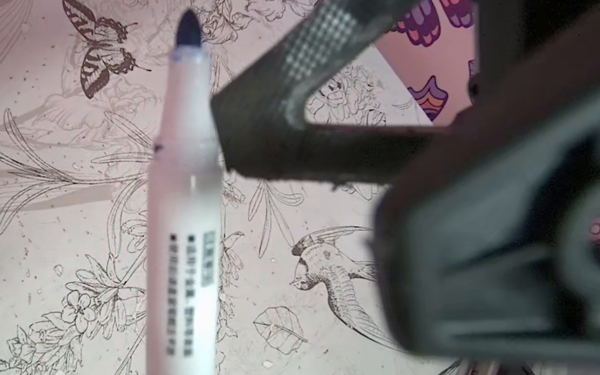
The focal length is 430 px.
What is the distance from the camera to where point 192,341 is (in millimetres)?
75

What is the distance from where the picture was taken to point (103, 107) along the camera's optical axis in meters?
0.30

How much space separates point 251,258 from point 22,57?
224 mm

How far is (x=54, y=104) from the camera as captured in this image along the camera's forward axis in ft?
0.90

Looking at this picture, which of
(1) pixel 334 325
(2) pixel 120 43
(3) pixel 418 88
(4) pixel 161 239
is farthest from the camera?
(3) pixel 418 88

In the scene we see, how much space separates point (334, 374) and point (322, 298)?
56 millimetres

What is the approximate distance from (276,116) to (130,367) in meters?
0.23

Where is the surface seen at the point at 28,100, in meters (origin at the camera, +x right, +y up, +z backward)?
(-0.186, 0.057, -0.260)

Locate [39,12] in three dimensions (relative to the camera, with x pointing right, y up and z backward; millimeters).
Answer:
(-198, 128, -291)

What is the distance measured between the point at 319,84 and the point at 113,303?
228 mm

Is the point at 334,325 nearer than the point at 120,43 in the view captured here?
No

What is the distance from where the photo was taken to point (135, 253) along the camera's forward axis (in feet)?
0.91

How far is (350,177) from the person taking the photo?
0.09 meters

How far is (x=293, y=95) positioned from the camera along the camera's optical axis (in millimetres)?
79

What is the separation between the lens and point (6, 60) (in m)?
0.26

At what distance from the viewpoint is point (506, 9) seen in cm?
9.8

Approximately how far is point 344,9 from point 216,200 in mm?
38

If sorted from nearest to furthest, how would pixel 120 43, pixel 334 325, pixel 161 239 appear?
1. pixel 161 239
2. pixel 120 43
3. pixel 334 325

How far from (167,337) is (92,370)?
20.2 centimetres

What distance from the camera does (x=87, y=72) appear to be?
30.1cm

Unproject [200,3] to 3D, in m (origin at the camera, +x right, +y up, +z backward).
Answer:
(-0.100, 0.170, -0.415)

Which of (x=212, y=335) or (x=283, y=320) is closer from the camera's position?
(x=212, y=335)

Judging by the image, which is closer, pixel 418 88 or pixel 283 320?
pixel 283 320
